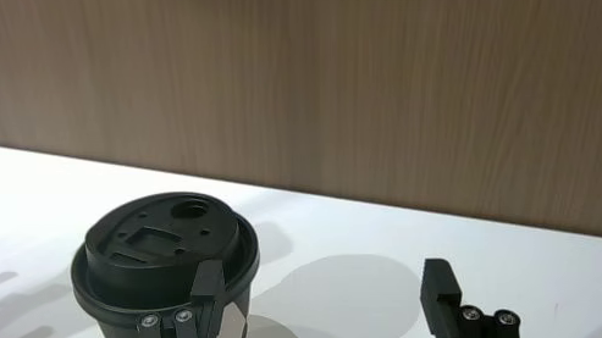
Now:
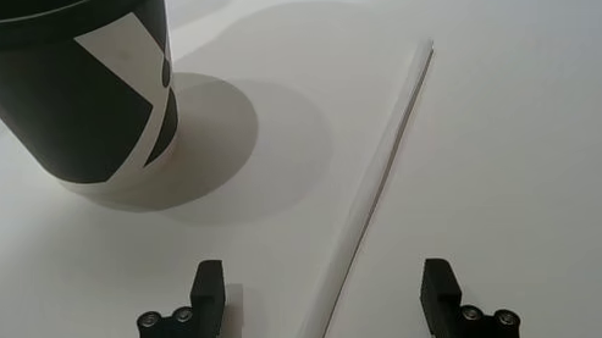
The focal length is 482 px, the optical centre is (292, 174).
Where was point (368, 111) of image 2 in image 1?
out of view
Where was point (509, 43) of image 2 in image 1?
[529, 306]
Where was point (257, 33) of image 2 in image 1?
[312, 281]
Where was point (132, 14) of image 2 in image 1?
[231, 302]
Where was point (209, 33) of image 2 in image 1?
[273, 278]
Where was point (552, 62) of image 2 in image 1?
[568, 328]
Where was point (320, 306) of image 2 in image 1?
out of view
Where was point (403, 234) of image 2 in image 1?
out of view
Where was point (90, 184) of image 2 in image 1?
out of view
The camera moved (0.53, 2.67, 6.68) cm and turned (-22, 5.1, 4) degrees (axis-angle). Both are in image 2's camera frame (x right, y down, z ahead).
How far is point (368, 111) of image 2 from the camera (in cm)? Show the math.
Match in image 1: out of view, so can't triangulate
Estimated depth ≈ 24.6 cm
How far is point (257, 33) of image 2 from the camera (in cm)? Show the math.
Match in image 1: (312, 281)
Lens distortion: small
Corrected for the turn = (312, 281) rotated by (22, -5.1, -4) degrees = (269, 93)
Shift in y = 93 − 33 = 60 px
Pixels from centre = 93 − 174 = -81 px
Depth = (focal length × move down − pixels from centre × move ahead) ÷ shift = (482 × 2.67 − (-81) × 6.68) ÷ 60 = (1286.94 − (-541.08)) ÷ 60 = 1828.02 ÷ 60 = 30.5 cm
